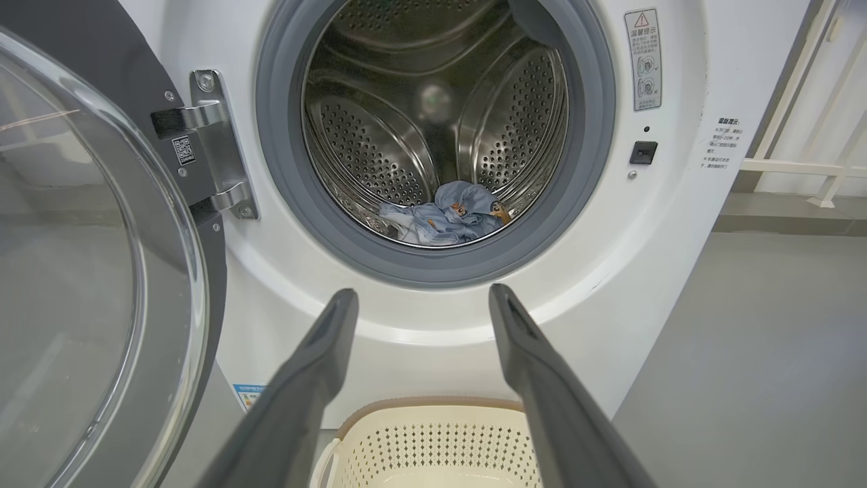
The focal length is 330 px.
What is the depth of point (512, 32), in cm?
49.3
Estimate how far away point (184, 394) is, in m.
0.183
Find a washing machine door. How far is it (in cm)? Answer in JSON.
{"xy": [81, 270], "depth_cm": 18.6}
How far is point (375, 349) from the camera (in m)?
0.416
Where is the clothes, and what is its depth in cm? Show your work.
Location: (447, 217)
Endpoints: (398, 232), (498, 199)
Size in pixels = √((498 - 398)² + (232 - 199)²) = 105 px
Physical size ≈ 15.2 cm
Depth = focal length · physical size / size in pixels = 330 · 15.2 / 105 = 47.8 cm
